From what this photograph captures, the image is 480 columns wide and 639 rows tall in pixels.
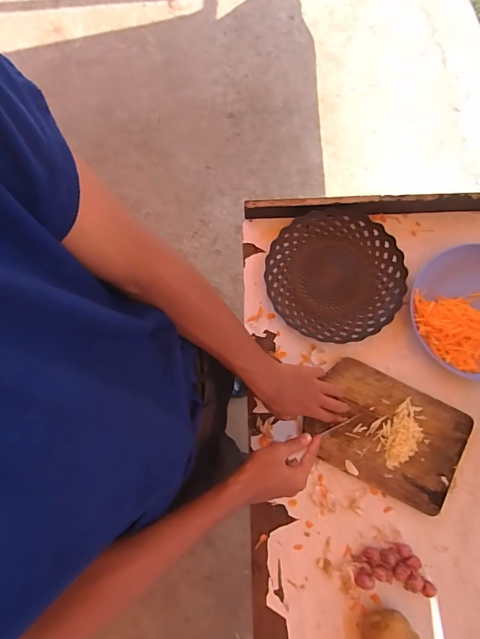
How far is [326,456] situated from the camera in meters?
0.587

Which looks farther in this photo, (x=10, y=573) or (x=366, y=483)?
(x=366, y=483)

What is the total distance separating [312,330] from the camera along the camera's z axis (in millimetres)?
630

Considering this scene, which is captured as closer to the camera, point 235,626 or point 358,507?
point 358,507

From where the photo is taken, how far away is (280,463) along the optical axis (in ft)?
1.616

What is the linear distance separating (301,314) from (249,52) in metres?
1.520

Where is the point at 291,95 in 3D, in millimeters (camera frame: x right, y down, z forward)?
(221, -957, 1551)

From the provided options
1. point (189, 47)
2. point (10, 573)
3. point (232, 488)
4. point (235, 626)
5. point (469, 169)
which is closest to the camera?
point (10, 573)

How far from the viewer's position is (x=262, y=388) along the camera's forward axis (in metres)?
0.476

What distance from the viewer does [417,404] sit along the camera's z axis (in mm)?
592

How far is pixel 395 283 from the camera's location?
2.085 ft

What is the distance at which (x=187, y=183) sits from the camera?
150.2 cm

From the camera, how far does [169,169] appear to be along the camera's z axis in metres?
1.510

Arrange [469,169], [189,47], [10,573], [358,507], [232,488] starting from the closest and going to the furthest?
[10,573], [232,488], [358,507], [469,169], [189,47]

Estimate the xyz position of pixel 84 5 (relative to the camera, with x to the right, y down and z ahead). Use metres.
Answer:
(-0.710, -1.439, 1.655)

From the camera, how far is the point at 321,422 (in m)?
0.596

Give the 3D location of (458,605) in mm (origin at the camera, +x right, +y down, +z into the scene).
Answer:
(320, 418, 551)

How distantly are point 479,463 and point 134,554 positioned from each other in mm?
525

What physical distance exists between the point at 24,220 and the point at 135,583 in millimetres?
337

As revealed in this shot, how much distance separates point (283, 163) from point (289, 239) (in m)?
1.011

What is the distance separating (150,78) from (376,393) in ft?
5.473

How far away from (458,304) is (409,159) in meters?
1.154

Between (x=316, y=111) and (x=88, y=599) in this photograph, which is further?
(x=316, y=111)
